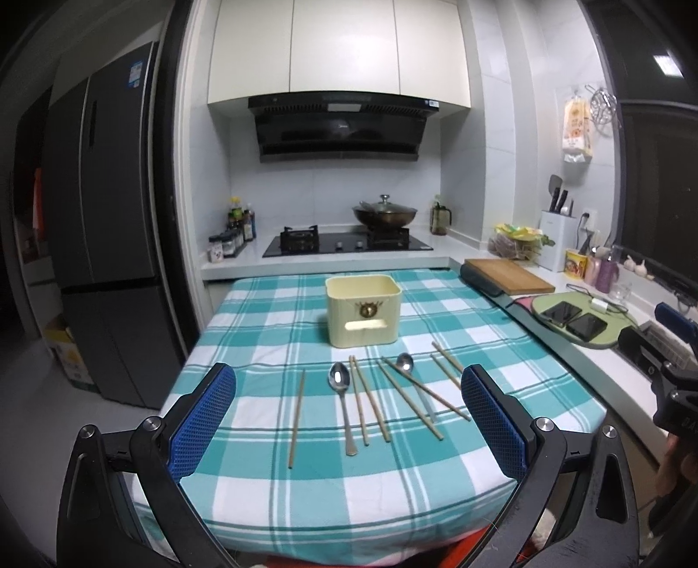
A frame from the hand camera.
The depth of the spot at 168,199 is 77.9 cm.
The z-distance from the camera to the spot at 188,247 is 87.2 cm.
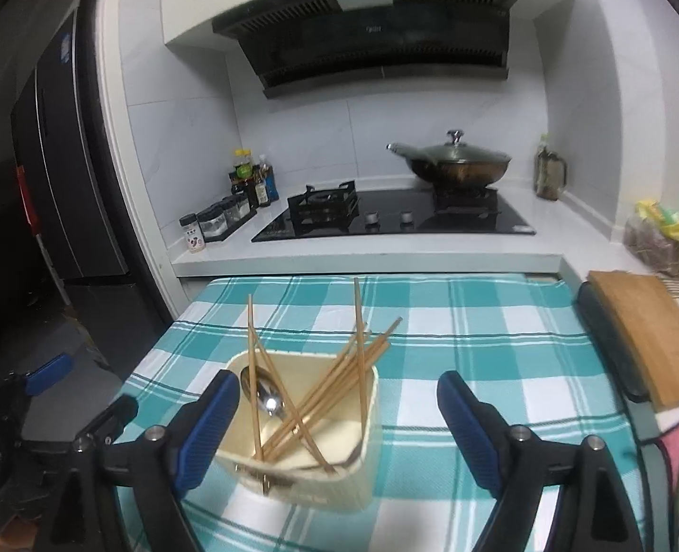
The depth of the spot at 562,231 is 59.4 cm.
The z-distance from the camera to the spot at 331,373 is 27.3 cm.
